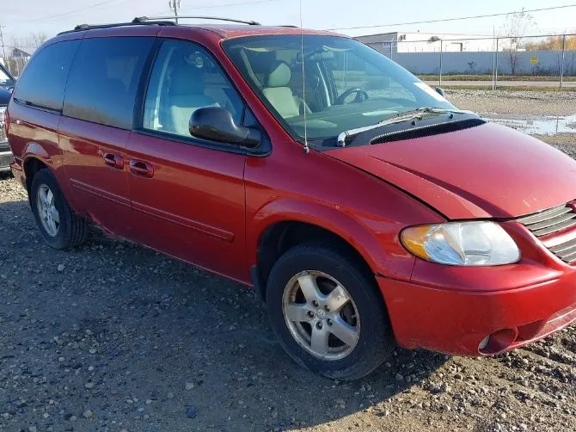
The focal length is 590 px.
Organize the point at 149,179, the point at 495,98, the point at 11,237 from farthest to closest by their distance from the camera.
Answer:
the point at 495,98 > the point at 11,237 > the point at 149,179

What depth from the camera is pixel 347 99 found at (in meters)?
3.95

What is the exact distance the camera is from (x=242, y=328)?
402 centimetres

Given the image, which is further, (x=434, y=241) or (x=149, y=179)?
(x=149, y=179)

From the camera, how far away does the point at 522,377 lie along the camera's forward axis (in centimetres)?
324

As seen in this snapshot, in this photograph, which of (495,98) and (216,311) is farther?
(495,98)

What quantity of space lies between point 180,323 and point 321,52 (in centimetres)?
215

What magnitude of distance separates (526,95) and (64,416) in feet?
68.9

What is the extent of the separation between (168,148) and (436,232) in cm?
195

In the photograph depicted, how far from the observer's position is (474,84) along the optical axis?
94.7 feet

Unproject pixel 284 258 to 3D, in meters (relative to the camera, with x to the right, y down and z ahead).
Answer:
(-0.02, 0.24, 3.30)

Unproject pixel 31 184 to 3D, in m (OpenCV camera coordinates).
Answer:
(-2.49, -0.31, 5.90)

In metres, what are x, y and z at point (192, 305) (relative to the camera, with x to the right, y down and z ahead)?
(-0.70, 0.65, 4.40)

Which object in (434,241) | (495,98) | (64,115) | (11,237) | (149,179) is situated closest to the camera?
(434,241)

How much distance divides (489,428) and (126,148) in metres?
2.94

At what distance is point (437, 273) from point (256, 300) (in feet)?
6.41

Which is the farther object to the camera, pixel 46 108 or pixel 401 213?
pixel 46 108

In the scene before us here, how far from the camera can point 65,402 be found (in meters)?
3.29

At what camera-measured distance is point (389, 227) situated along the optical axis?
2811 mm

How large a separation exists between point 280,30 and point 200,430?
8.93ft

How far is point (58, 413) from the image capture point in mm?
3192

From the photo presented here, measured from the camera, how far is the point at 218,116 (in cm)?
334

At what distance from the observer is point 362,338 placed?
3039mm
